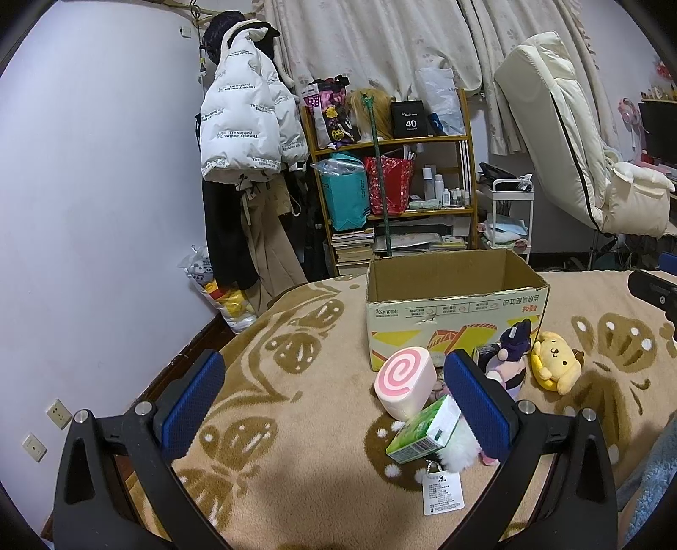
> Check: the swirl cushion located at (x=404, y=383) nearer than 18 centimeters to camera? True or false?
False
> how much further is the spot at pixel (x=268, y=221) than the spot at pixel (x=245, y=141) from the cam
37.1 centimeters
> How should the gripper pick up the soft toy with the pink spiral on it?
Gently, with a light squeeze
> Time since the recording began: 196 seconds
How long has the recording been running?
196 seconds
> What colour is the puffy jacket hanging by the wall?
White with dark lettering
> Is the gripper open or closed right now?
The gripper is open, with a wide gap between its two jaws.
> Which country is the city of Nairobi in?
Nairobi is in Kenya.
